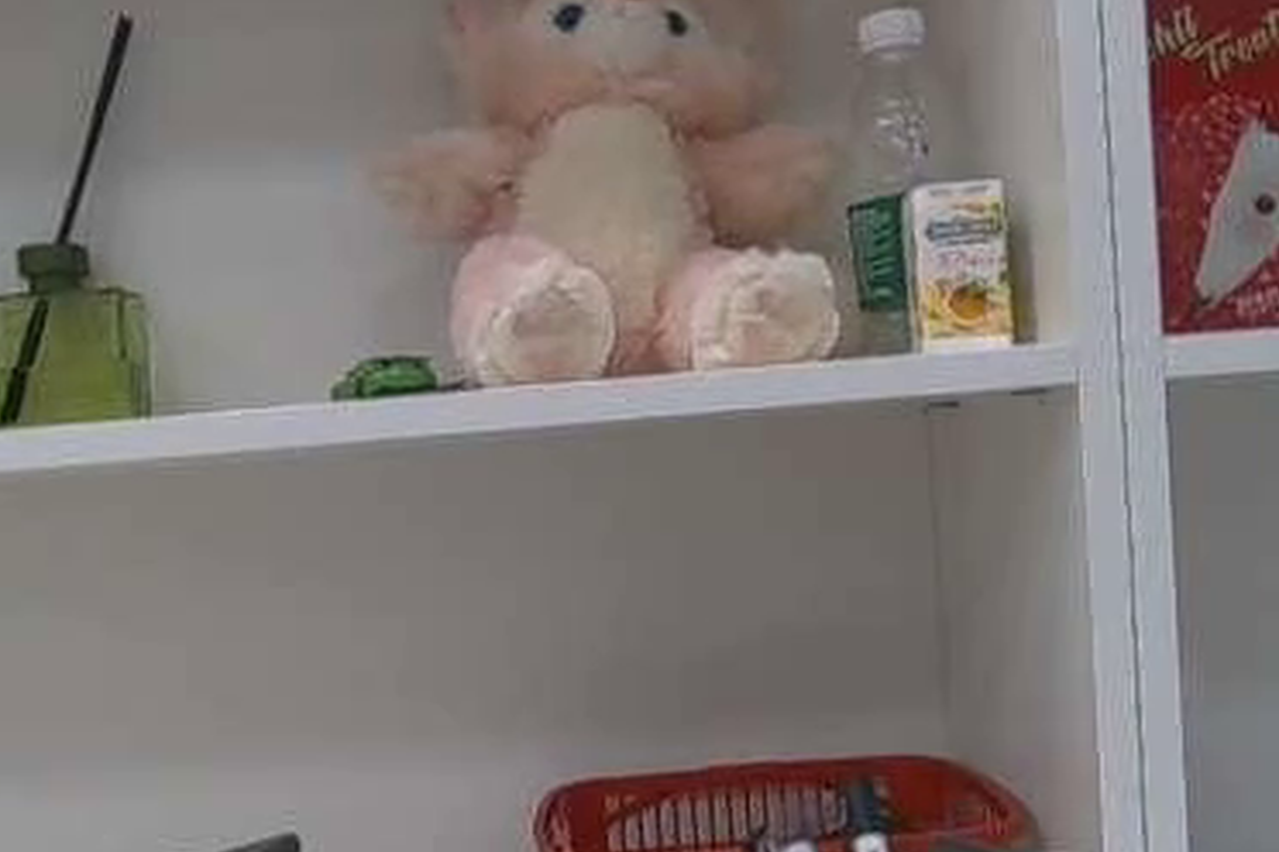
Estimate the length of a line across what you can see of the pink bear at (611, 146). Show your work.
Actual size: about 22.0 cm
Opposite edges: (388, 164), (806, 132)
Size in pixels = sqrt((806 - 388)^2 + (164 - 132)^2) = 419 px
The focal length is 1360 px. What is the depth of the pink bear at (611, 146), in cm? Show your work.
Distance from the camera = focal length * actual size / size in pixels = 1360 * 22.0 / 419 = 71.4 cm
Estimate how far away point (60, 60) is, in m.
0.805
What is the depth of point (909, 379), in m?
0.581
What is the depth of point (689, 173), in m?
0.717
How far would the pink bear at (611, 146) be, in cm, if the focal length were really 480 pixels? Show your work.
Distance from the camera = focal length * actual size / size in pixels = 480 * 22.0 / 419 = 25.2 cm
